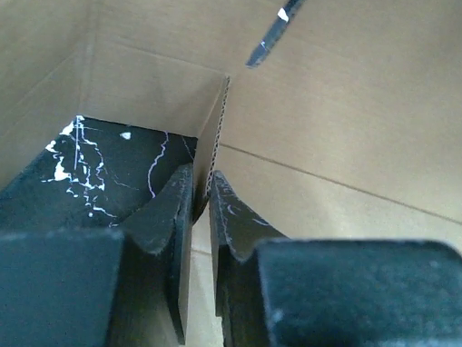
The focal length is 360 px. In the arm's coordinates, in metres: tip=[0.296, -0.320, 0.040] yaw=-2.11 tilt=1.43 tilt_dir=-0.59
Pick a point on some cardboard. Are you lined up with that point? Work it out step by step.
Cardboard: pixel (119, 16)
Where the gripper would land if it went straight down: (203, 179)
Gap right in the picture ~ -0.047 m
Gap up in the picture ~ 0.037 m
Picture right, in the arm's axes = (cos(yaw), sin(yaw)) = (cos(-2.11), sin(-2.11)) = (-0.513, -0.858)
Picture up, in the arm's axes = (-sin(yaw), cos(yaw)) = (0.858, -0.513)
Move = gap right * picture right + gap up * picture up = -0.047 * (-0.513, -0.858) + 0.037 * (0.858, -0.513) = (0.056, 0.021) m
New position = tip + move = (0.296, -0.320) + (0.056, 0.021) = (0.352, -0.299) m
Length of the move = sqrt(0.056**2 + 0.021**2) = 0.060 m
Lined up (within 0.02 m)? 0.060 >= 0.02, so no
